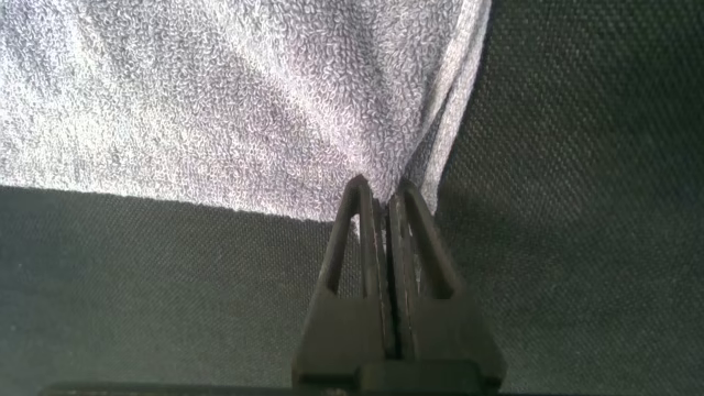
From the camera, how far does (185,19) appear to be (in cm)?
11.4

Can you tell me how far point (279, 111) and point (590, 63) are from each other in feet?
0.316

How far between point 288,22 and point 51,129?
114 millimetres

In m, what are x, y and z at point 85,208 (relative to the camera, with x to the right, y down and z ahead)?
(-0.126, 0.003, 0.168)

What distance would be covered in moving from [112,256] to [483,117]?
183 millimetres

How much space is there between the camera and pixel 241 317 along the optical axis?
17.7 cm

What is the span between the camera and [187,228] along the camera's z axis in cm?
16.0

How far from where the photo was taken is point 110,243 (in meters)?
0.175

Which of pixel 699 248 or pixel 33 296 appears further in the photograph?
pixel 33 296

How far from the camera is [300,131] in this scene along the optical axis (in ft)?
0.417

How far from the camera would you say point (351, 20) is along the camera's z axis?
10.5cm

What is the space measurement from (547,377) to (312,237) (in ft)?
0.384

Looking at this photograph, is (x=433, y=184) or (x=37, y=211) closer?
(x=433, y=184)

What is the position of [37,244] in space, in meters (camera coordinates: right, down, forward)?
(-0.166, 0.023, 0.188)

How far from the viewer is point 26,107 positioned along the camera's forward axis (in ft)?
0.467

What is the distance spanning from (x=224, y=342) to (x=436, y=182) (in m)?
0.141

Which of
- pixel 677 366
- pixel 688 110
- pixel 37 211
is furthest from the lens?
pixel 37 211

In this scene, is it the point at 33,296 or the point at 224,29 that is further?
the point at 33,296

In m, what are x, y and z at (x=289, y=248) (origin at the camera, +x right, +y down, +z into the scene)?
(-0.025, 0.020, 0.152)

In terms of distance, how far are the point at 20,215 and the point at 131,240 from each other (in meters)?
0.066

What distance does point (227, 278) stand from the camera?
0.168 metres

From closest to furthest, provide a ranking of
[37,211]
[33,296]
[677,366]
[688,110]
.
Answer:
[688,110]
[677,366]
[37,211]
[33,296]

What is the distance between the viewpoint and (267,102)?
125mm
